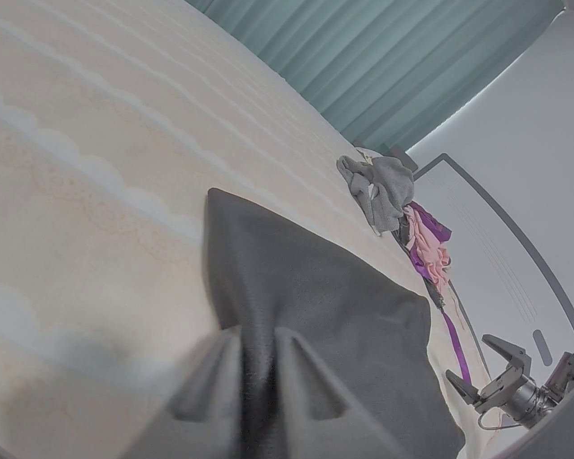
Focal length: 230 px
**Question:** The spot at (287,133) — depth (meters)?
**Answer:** It's 0.387 m away.

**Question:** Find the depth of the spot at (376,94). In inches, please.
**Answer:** 55.7 in.

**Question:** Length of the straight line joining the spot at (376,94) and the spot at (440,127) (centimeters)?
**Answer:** Approximately 58.9 cm.

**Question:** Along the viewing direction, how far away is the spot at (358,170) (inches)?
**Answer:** Around 21.5 in.

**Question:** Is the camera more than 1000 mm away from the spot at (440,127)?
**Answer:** Yep

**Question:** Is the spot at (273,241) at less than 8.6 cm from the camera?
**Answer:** Nope

